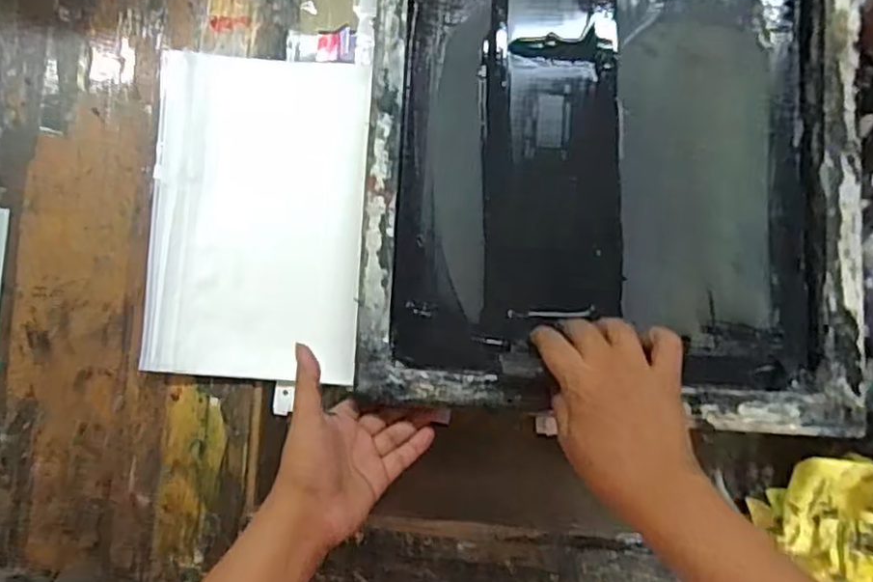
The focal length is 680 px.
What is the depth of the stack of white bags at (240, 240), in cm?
63.4
